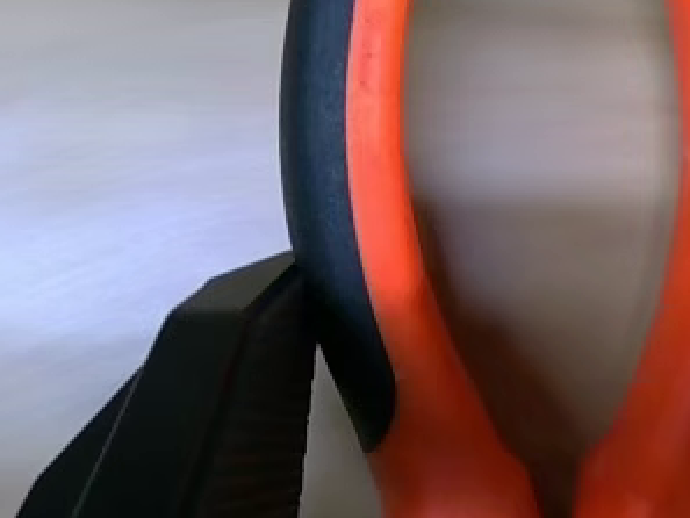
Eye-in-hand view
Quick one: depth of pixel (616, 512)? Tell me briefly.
The camera sees pixel (616, 512) at a depth of 0.087 m.
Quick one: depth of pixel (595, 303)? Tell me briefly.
The camera sees pixel (595, 303) at a depth of 0.110 m.
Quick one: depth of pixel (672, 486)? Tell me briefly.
The camera sees pixel (672, 486) at a depth of 0.085 m.
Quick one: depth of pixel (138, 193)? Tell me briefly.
The camera sees pixel (138, 193) at a depth of 0.119 m.
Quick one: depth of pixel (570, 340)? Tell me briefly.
The camera sees pixel (570, 340) at a depth of 0.110 m.
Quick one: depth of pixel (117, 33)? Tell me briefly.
The camera sees pixel (117, 33) at a depth of 0.122 m.
